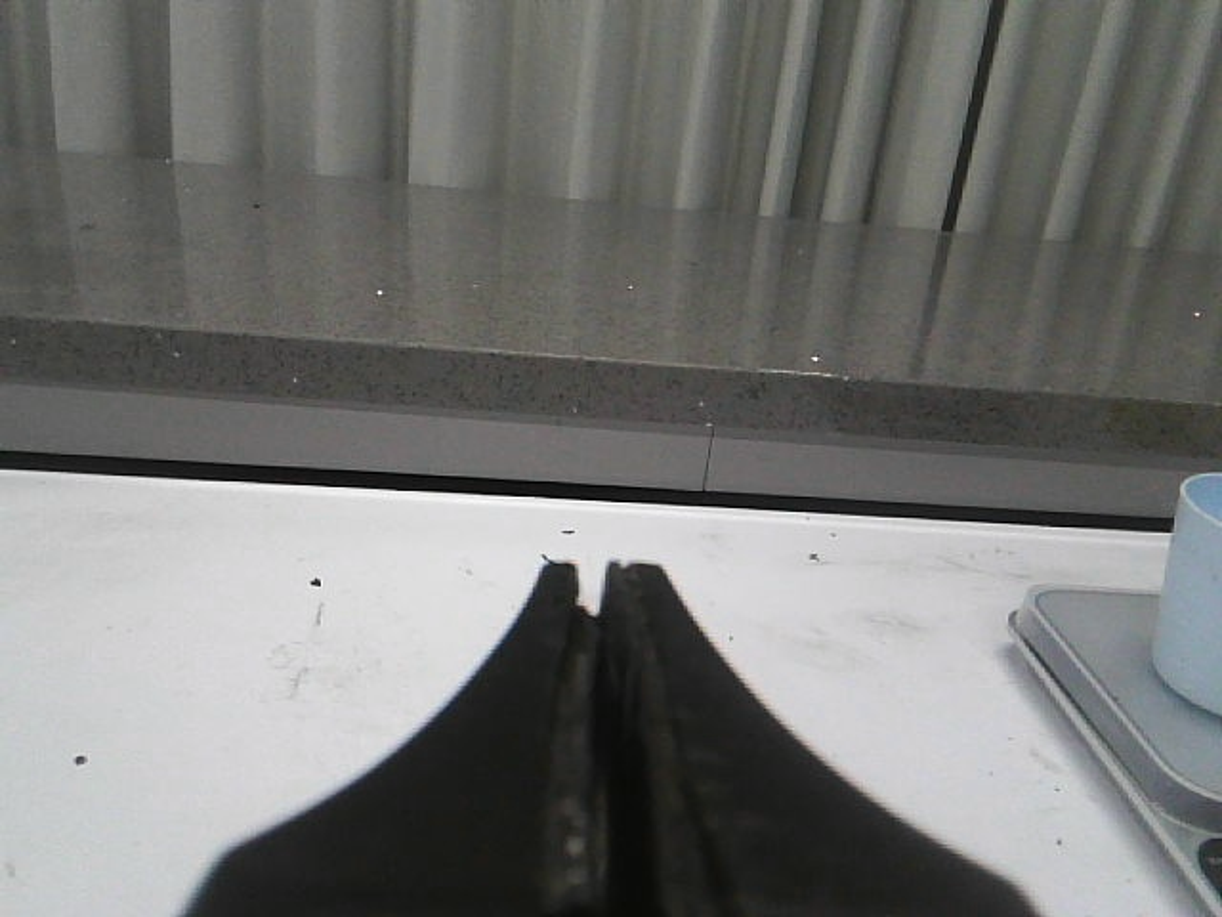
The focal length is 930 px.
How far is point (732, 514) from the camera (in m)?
0.602
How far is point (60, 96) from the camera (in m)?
1.034
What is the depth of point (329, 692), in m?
0.405
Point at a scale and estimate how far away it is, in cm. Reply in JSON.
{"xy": [1083, 639], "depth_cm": 42.9}
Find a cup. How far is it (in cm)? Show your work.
Pixel: (1190, 602)
Edges: (1187, 478), (1187, 700)
Size in pixels = 700 - 478 = 222 px
Physical size ≈ 9.1 cm
Distance = focal length × physical size / size in pixels = 930 × 9.1 / 222 = 38.1 cm
